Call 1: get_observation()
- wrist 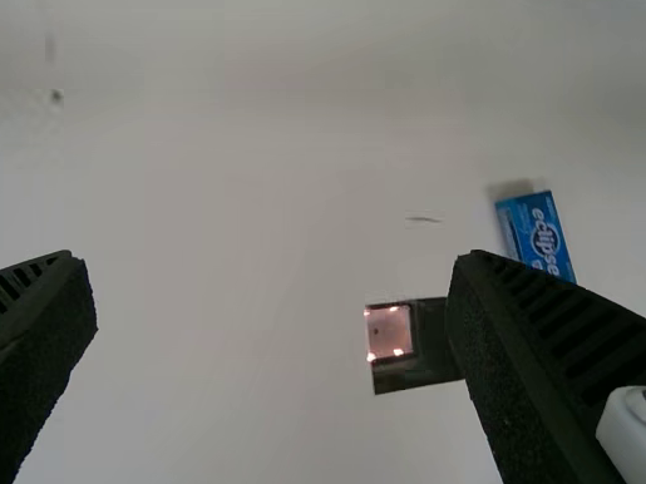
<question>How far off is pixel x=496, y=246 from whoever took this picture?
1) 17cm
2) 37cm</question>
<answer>2</answer>
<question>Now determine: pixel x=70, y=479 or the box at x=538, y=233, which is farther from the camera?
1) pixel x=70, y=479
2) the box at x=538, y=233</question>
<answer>2</answer>
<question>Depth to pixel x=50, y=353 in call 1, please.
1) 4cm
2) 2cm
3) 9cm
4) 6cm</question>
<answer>3</answer>
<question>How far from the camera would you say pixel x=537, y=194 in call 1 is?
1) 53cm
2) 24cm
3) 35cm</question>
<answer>3</answer>
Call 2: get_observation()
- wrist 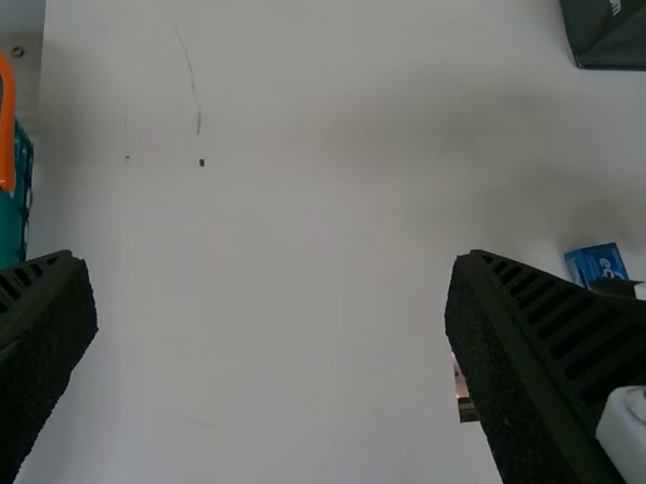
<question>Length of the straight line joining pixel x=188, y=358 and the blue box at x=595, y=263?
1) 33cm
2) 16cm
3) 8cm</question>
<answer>1</answer>
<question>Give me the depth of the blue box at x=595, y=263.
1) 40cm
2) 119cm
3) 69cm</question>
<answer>1</answer>
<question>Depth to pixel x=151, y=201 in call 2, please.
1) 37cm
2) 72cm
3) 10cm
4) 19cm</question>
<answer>1</answer>
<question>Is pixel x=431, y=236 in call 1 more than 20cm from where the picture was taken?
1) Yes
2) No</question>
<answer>1</answer>
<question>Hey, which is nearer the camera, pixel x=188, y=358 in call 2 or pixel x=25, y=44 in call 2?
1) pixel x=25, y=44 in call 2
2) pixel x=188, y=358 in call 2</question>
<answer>2</answer>
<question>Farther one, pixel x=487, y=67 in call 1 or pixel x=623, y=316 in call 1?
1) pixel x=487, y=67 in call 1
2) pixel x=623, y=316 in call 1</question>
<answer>1</answer>
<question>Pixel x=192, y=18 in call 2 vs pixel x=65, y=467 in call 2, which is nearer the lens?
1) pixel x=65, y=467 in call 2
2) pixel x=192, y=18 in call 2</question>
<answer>1</answer>
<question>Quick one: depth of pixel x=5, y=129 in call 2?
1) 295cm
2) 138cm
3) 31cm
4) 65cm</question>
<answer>3</answer>
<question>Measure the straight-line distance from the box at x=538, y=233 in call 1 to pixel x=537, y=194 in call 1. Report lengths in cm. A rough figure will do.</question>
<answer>3cm</answer>
